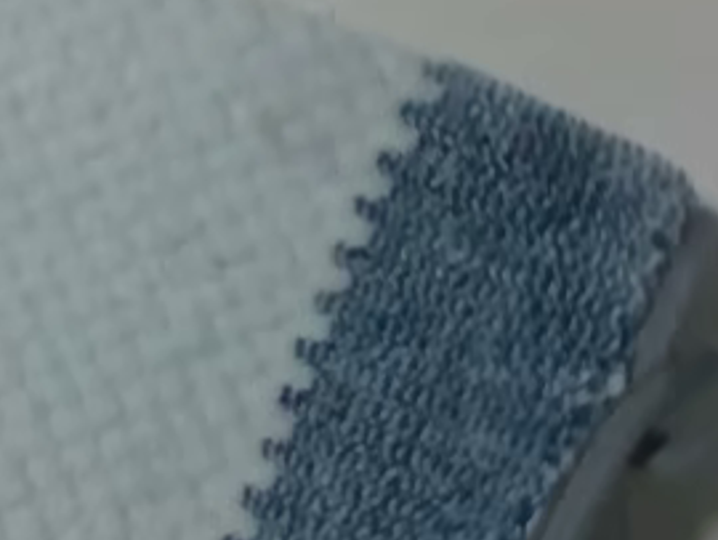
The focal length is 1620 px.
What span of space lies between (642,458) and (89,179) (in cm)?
10.0

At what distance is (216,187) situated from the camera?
0.860ft

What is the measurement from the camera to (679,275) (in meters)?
0.256

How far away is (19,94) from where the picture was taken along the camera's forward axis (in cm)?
27.1

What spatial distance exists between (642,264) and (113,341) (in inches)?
3.35

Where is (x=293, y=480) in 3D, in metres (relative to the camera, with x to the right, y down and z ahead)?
(-0.010, 0.033, 0.253)

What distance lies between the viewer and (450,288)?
254 millimetres

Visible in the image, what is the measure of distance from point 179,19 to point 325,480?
81 millimetres

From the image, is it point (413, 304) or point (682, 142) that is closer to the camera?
point (413, 304)

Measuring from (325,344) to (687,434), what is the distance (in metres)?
0.060

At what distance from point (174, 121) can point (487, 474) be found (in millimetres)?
77

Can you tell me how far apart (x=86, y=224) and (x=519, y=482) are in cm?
8.2

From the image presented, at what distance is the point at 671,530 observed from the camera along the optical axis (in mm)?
271

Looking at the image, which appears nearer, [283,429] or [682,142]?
[283,429]

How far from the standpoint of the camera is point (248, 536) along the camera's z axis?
0.254m

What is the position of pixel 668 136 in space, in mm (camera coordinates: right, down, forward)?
(55, -23, 288)

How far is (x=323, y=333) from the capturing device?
25.5 cm

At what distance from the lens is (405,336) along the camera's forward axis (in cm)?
25.4

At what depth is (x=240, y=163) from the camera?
0.262m

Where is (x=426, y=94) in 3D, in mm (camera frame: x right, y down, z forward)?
(11, -28, 262)
